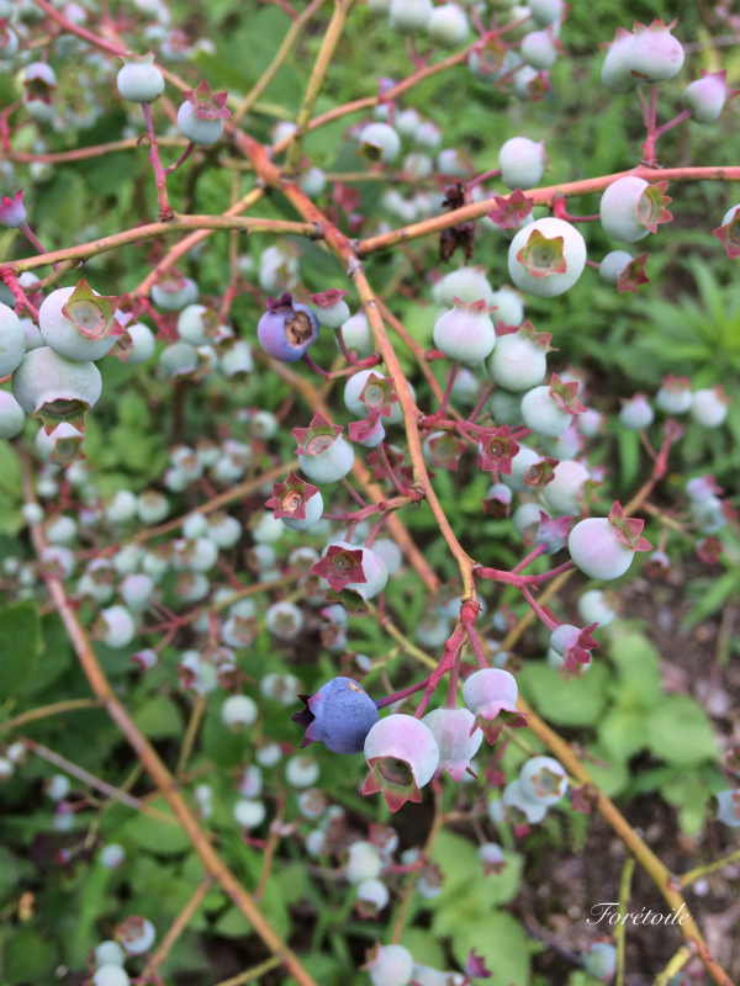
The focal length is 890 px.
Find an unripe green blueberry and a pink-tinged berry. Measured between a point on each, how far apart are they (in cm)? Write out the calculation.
Unripe green blueberry: pixel (56, 387), depth ≈ 12.3 cm
Pink-tinged berry: pixel (400, 759), depth ≈ 11.6 cm
Difference across the image ≈ 6.8 cm
Depth difference = 12.3 − 11.6 = 0.7 cm
Total distance = √(difference across the image² + depth difference²) = √(6.8² + 0.7²) = 6.8 cm
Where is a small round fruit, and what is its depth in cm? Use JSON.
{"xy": [546, 258], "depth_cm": 13.8}
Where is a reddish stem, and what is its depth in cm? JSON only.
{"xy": [157, 168], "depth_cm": 14.9}
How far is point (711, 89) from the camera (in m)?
0.159
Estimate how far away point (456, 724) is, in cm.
12.2
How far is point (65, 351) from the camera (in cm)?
12.1
